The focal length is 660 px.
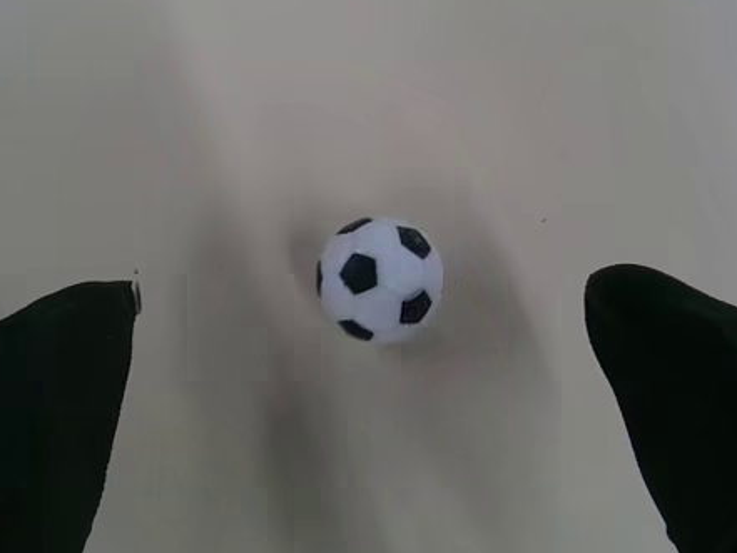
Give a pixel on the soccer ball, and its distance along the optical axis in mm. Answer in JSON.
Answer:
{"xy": [381, 281], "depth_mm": 113}

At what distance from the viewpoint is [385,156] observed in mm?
148

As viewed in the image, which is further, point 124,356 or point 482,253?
point 482,253

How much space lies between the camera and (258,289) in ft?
0.431

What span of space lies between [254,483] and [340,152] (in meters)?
0.072

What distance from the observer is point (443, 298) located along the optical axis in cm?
13.4

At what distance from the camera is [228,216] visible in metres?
0.139

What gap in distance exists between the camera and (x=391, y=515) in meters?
0.117

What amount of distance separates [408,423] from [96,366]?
0.060m

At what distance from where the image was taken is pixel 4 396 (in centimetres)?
6.4

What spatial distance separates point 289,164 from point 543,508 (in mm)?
86

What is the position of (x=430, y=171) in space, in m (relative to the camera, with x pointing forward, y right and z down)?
(0.148, 0.014, -0.024)

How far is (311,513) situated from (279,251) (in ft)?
0.168

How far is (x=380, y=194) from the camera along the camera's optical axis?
14.3 cm

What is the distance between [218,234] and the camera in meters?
0.136

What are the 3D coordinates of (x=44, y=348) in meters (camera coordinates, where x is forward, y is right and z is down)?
(0.072, -0.036, 0.008)

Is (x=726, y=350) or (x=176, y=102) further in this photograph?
(x=176, y=102)
